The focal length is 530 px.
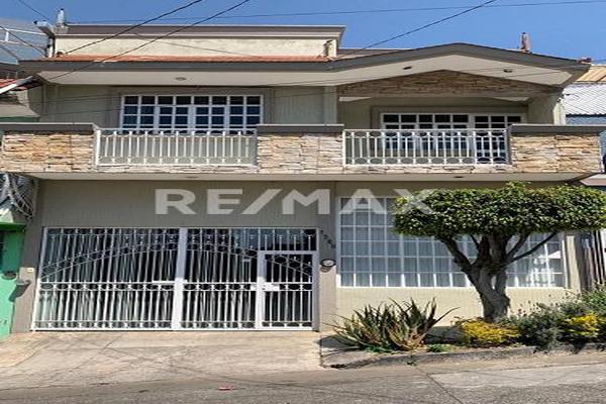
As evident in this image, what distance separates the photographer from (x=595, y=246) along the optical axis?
1205 cm

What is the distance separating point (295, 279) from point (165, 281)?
2973mm

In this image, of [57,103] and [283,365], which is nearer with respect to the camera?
[283,365]

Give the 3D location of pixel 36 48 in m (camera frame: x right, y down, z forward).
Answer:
(-8.86, -5.09, 17.62)

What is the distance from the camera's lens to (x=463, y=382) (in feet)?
21.6

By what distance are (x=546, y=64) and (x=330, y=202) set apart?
580cm

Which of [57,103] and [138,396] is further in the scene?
[57,103]

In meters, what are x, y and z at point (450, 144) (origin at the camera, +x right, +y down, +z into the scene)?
(3.49, -1.34, 12.48)

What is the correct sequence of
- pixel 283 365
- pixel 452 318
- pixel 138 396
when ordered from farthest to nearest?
pixel 452 318 > pixel 283 365 > pixel 138 396

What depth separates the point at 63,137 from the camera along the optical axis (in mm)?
11602

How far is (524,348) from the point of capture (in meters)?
8.13

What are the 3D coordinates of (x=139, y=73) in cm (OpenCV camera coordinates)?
(-380, -300, 1233)

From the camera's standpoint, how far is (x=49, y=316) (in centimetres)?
1201

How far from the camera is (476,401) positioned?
18.5ft

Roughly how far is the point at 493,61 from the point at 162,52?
830cm

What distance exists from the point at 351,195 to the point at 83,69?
269 inches

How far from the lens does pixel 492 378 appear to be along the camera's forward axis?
266 inches

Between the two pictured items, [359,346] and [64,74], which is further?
[64,74]

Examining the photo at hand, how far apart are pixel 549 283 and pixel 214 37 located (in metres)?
10.3

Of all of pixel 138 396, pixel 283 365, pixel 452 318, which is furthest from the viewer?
pixel 452 318

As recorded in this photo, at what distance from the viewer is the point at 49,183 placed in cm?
1242

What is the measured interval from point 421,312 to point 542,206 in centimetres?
313

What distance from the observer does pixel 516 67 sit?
40.5 feet
